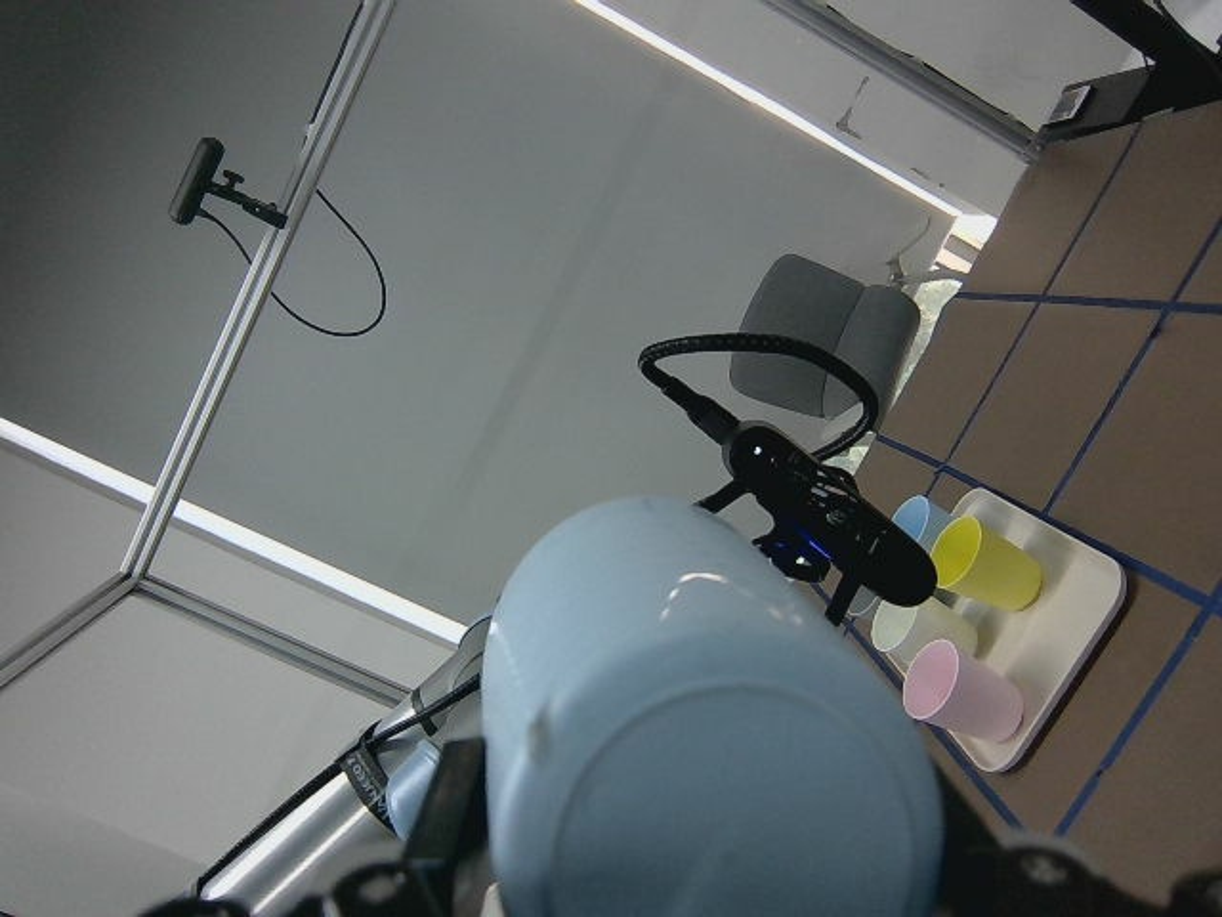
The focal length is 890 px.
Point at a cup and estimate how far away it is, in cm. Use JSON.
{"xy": [951, 692], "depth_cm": 77.1}
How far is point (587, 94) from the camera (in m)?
2.251
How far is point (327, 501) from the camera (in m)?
2.395
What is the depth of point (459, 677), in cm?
49.7
